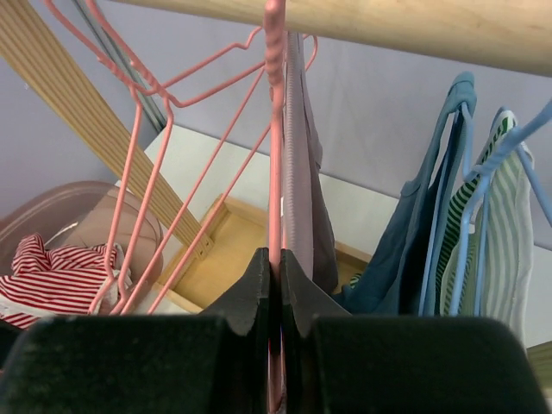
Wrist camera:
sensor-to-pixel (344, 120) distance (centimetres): 60.2
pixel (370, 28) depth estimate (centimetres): 11.8
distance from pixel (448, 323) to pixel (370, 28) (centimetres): 11.5
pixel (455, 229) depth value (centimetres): 29.3
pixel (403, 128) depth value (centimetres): 55.1
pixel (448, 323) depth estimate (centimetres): 3.3
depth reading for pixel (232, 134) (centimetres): 83.0
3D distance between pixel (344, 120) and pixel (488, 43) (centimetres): 51.2
